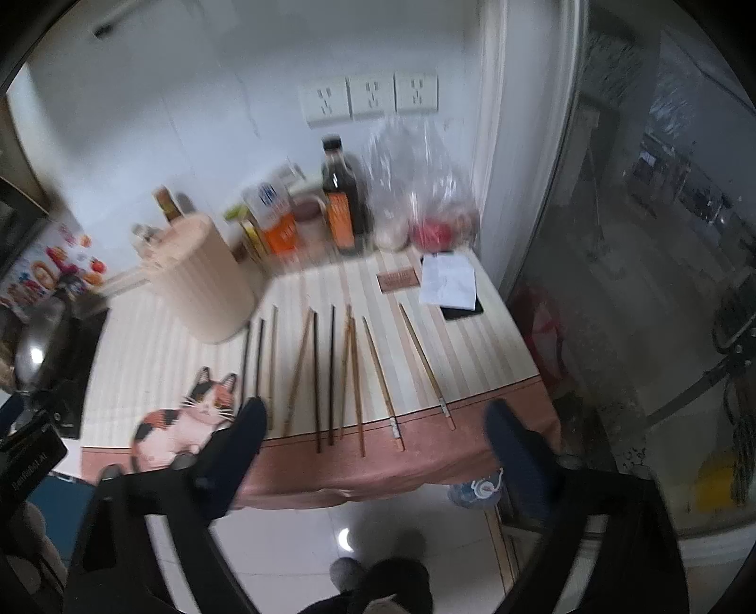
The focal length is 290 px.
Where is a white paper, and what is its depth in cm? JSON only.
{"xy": [447, 284], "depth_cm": 52.4}
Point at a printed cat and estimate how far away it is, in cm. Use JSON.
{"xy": [166, 433], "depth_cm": 40.0}
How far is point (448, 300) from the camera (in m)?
0.508
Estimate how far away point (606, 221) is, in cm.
36.5
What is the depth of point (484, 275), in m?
0.548
